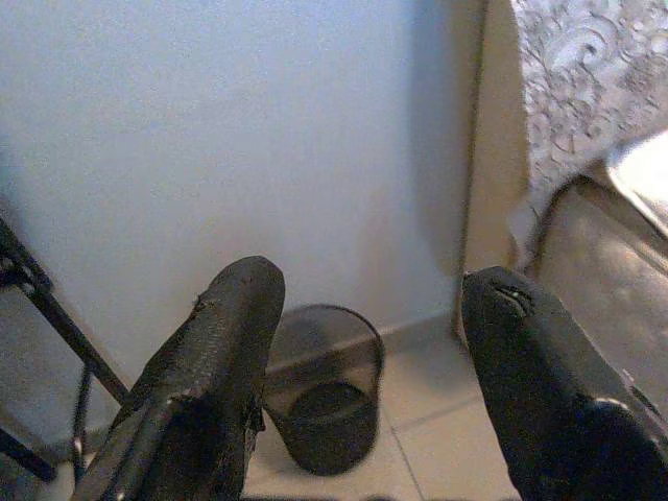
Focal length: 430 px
Need depth of the bin near (326, 386) from the camera.
A: 91 cm
B: 199 cm
C: 135 cm
Answer: A
does the camera sit more than 100 cm from pixel (39, 267)
A: No
B: Yes
Answer: A
How far apart are the bin near (326, 386) and pixel (89, 293) in real space, point to point?
A: 49 cm
B: 24 cm
Answer: A
Pixel (327, 117): more than 100 cm from the lens or not?
A: No
B: Yes
Answer: A
i need the depth for pixel (89, 293)
A: 306 cm
B: 148 cm
C: 635 cm
D: 71 cm
Answer: D
